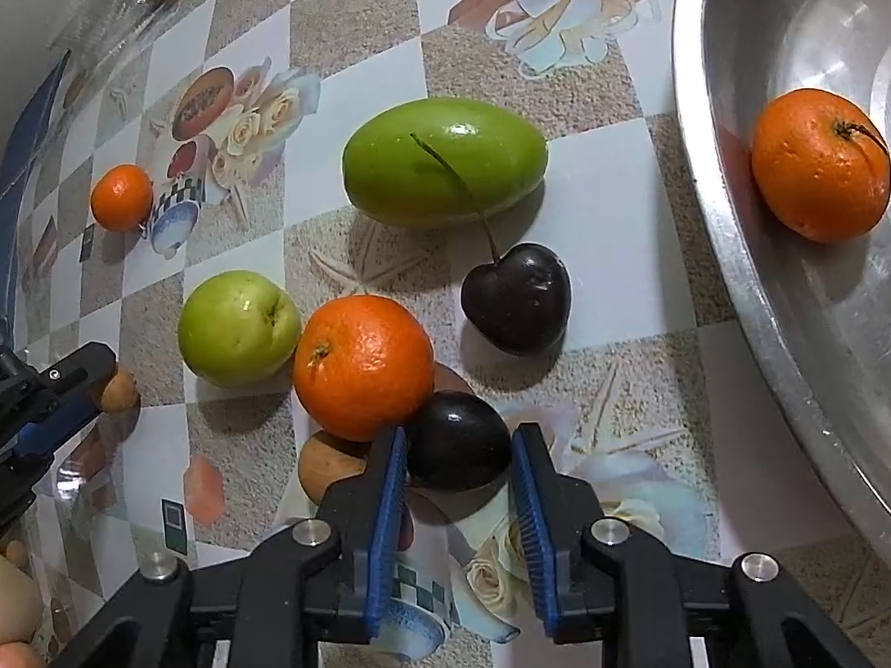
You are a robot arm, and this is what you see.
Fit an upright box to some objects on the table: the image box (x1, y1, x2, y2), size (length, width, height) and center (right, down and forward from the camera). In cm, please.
- green mango: [342, 98, 547, 228]; [5.1, 3.0, 3.3]; [0.2, -4.3, 12.9] cm

